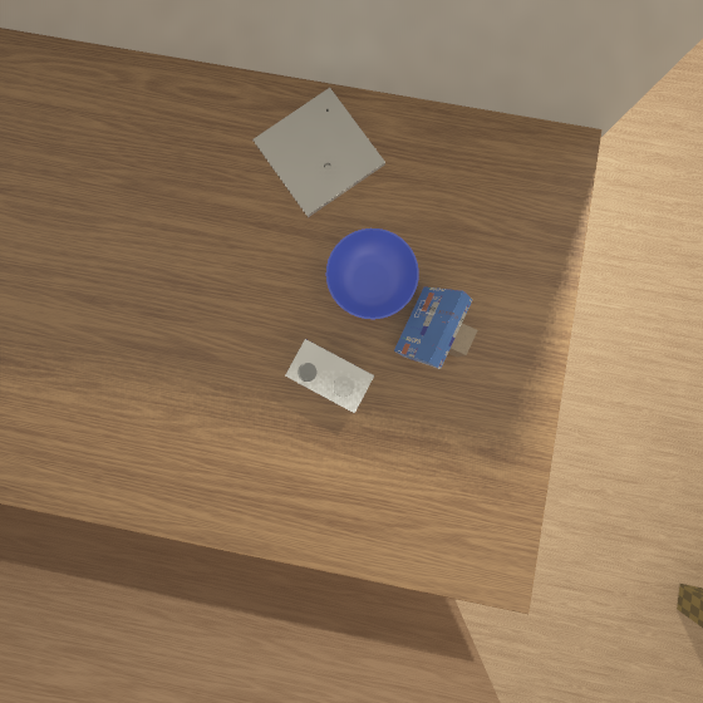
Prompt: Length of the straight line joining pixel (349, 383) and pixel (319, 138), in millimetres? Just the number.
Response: 436

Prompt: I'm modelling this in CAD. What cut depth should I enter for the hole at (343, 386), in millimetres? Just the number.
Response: 7

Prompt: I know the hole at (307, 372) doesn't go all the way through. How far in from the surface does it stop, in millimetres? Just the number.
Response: 23

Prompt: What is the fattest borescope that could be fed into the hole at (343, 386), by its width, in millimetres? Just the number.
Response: 33

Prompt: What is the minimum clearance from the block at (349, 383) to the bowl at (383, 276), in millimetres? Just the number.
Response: 69

